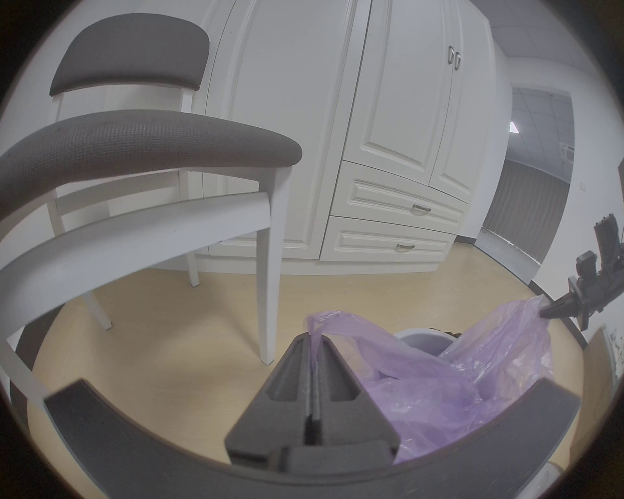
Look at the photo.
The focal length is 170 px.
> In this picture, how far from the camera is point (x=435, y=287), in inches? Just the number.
30
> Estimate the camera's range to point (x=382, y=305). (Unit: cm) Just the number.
60
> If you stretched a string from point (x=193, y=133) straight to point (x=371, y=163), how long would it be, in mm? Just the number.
541
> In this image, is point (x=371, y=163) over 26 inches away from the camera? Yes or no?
No
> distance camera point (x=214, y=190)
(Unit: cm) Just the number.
44
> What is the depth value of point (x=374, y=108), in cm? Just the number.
40
